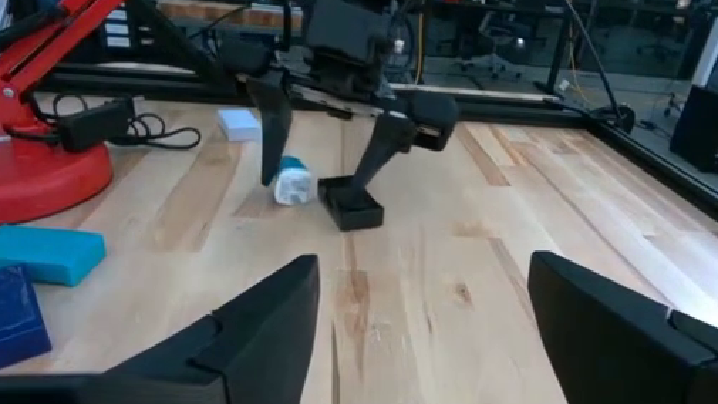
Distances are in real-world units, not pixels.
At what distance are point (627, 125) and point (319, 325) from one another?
56.8cm

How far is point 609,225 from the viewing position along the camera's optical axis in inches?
15.37

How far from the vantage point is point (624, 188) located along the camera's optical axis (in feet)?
1.52

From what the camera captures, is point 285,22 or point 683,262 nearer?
point 683,262

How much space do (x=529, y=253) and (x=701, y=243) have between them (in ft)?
0.54

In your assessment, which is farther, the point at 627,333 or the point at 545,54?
the point at 545,54

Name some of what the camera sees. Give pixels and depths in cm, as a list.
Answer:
- black block (353, 206): 35.2 cm

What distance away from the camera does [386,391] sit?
0.23 m

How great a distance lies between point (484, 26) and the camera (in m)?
3.66

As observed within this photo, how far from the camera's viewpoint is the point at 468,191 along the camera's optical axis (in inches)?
16.88

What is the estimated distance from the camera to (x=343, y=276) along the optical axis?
0.30 meters

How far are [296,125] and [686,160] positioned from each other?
3209 mm

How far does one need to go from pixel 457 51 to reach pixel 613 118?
11.088 ft

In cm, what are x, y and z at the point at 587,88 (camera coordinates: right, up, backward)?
(182.0, 89.9, -355.7)

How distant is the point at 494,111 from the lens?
0.63m

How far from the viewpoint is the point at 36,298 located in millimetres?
268

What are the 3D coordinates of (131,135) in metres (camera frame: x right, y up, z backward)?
(-0.216, 0.063, -0.458)

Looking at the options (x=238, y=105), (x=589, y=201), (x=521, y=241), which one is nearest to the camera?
(x=521, y=241)
